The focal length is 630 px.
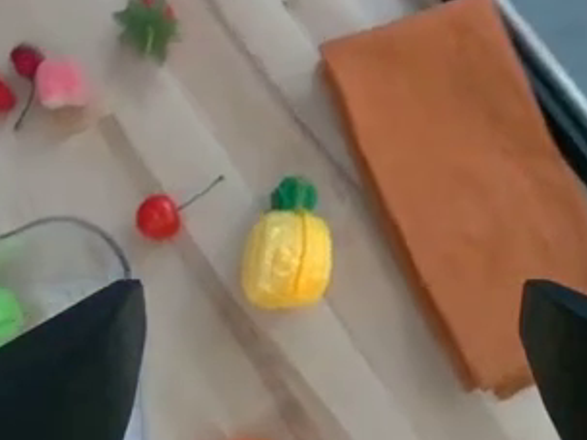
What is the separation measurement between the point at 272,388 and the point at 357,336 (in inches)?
2.26

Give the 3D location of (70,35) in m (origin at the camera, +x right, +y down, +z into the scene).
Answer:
(-0.140, -0.116, 0.392)

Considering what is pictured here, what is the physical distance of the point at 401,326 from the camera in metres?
0.38

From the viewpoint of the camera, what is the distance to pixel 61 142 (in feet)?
1.23

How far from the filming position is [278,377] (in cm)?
36.0

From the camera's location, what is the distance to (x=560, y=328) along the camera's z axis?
0.316 feet

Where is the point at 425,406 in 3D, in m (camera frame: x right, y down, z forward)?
(0.076, 0.107, 0.366)

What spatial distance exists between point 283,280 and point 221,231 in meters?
0.06

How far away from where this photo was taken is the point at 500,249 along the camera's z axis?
38.0 centimetres

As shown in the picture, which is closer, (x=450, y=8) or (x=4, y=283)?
(x=4, y=283)

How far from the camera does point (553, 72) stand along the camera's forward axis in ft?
1.34

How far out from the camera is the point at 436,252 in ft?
1.22

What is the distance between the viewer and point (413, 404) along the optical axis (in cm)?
36.5

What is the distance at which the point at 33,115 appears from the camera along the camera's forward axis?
0.38 meters

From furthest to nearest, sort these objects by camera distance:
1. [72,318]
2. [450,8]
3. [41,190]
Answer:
[450,8] → [41,190] → [72,318]

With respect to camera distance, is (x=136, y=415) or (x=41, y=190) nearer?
(x=136, y=415)

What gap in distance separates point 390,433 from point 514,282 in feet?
0.38

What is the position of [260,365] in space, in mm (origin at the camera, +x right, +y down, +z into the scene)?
(-18, 82, 360)

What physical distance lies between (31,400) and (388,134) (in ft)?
1.10

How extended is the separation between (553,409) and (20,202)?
33.4 cm

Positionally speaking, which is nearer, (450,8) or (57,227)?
(57,227)

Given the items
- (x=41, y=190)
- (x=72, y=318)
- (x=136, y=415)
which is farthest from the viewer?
(x=41, y=190)

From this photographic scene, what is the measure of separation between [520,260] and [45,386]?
351 millimetres
